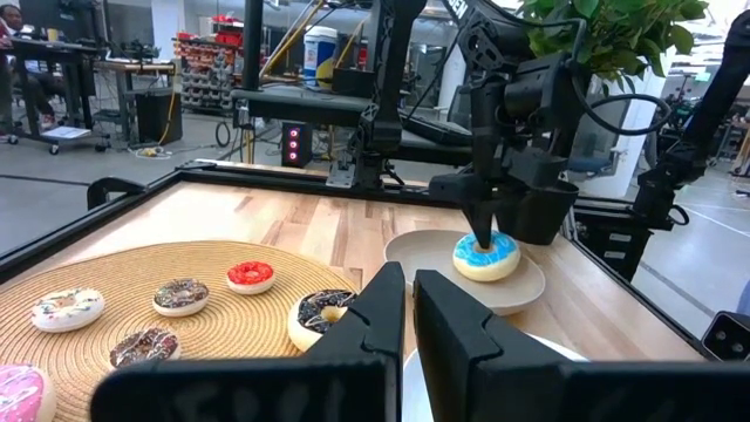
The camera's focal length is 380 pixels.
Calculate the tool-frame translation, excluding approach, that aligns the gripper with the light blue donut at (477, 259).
Right: 11.6 centimeters / down: 16.5 centimeters.
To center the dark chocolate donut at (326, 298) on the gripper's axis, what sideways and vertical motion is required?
Left: 6.1 centimeters / down: 14.6 centimeters.
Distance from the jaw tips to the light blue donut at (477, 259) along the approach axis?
Approximately 34.2 centimeters.
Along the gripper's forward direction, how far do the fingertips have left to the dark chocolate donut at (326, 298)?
Approximately 22.1 centimeters.
